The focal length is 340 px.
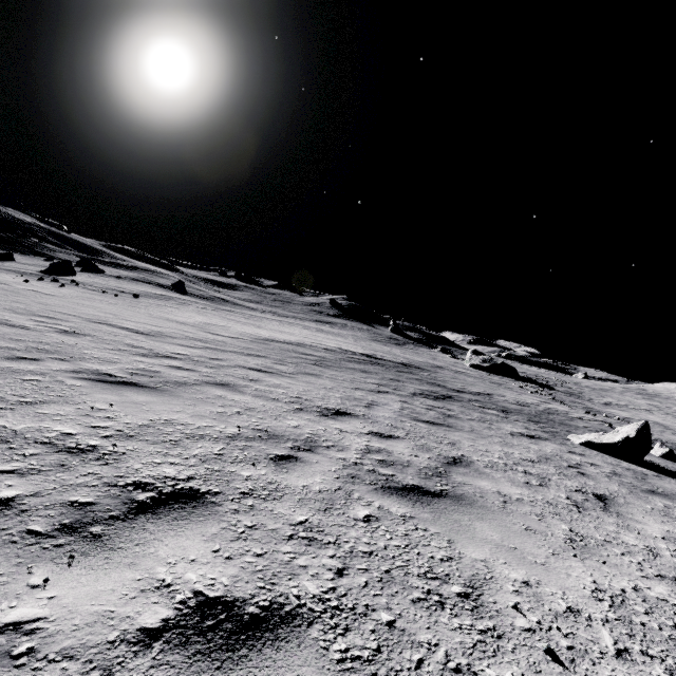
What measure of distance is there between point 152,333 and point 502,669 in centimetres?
1104

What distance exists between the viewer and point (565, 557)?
9.46ft

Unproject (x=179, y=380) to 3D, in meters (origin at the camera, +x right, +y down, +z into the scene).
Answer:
(-2.65, 0.71, 5.64)

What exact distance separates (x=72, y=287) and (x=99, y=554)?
23.3m

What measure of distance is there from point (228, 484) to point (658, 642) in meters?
2.98

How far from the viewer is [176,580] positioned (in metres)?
1.64

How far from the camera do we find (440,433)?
260 inches

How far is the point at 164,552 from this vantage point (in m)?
1.80

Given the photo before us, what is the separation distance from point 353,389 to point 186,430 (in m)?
6.09

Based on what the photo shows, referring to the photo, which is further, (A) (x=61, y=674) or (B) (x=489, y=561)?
(B) (x=489, y=561)

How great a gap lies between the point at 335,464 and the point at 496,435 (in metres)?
5.64

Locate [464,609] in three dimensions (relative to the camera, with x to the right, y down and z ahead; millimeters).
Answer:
(721, 1554, 1932)

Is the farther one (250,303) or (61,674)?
(250,303)

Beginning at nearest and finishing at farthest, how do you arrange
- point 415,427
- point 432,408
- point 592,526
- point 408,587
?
1. point 408,587
2. point 592,526
3. point 415,427
4. point 432,408

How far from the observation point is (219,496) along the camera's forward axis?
2473 millimetres

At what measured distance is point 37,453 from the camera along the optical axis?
2.45 m

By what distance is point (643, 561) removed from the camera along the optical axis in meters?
3.19

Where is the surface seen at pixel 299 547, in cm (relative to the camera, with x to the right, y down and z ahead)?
(-24, 132, 213)

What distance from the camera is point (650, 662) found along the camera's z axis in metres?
1.88

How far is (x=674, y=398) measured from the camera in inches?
2534

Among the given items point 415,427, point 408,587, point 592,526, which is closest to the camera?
point 408,587

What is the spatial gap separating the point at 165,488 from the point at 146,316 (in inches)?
566

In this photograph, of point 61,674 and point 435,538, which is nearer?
point 61,674
